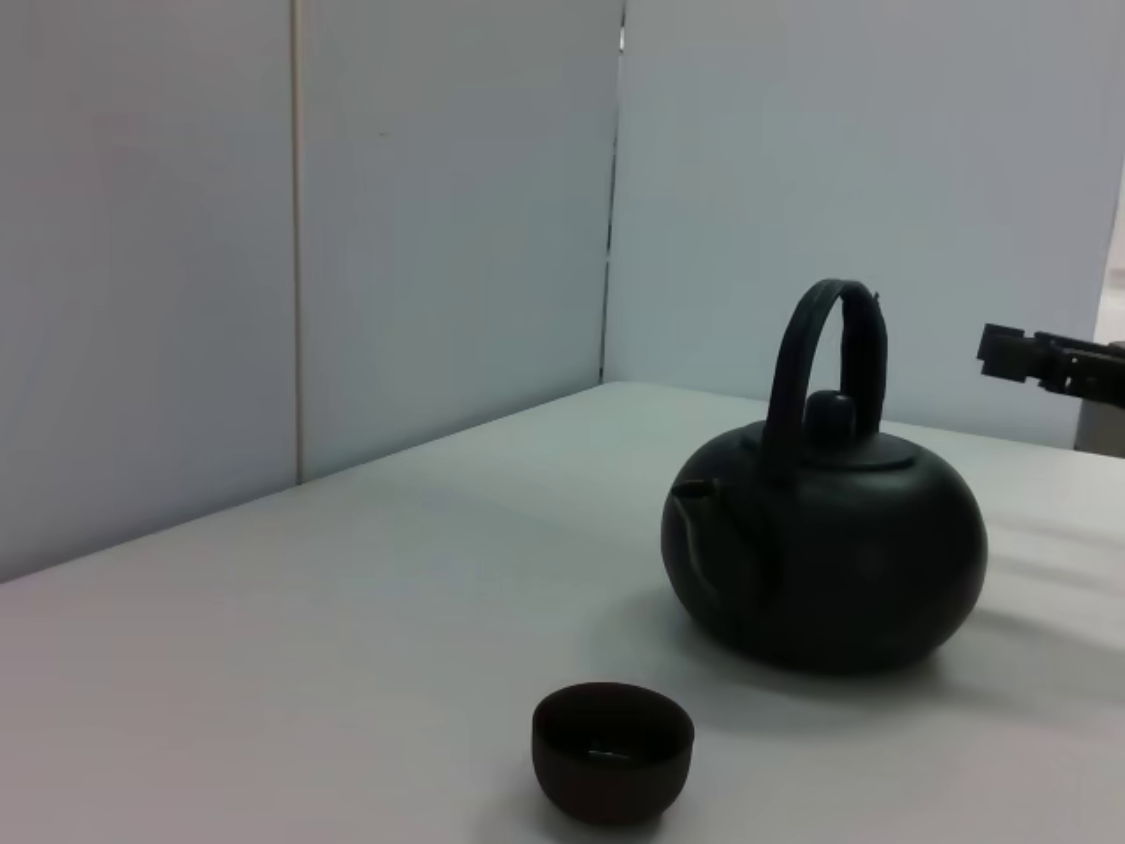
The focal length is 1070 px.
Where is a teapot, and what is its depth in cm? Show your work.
Position in the image: (827, 547)
Opposite edges: (740, 427), (978, 594)
Apparent span = √((978 − 740)² + (594 − 427)²) = 291 px
Real span ≈ 11.5 cm
Depth = focal length × real span ÷ apparent span = 1070 × 11.5 ÷ 291 = 42.3 cm
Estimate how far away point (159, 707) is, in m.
0.395
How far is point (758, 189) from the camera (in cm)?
89.0
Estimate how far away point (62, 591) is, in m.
0.491
